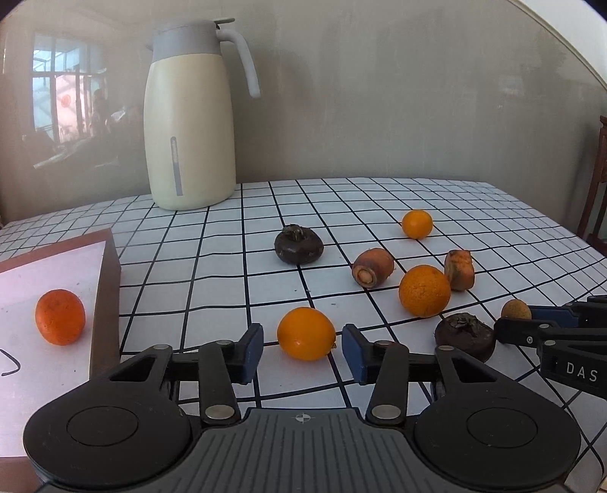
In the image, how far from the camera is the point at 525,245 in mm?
301

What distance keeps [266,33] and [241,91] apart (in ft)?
0.385

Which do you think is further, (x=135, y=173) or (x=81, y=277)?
(x=135, y=173)

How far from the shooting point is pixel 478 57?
0.422 meters

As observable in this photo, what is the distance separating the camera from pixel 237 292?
221 millimetres

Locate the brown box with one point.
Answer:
(104, 303)

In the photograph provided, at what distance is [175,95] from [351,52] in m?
0.321

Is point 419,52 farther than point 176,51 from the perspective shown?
Yes

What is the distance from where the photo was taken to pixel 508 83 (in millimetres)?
459

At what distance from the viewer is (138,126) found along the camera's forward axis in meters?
0.397

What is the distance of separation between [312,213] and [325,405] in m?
0.259

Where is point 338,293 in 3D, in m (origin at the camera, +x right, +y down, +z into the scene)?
(0.028, 0.025, 0.221)

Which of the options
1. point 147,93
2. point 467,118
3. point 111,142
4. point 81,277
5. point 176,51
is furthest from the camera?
point 467,118

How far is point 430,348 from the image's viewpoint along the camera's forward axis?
0.560 ft

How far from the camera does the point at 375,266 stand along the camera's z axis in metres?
0.213

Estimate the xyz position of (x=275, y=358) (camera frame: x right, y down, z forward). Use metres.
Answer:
(-0.017, 0.059, 0.167)

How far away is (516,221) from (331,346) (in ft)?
1.366

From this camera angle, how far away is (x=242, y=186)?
0.454 metres

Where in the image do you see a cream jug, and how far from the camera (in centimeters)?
(189,126), 30.7 centimeters

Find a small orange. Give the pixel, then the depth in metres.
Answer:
[305, 334], 0.153 metres
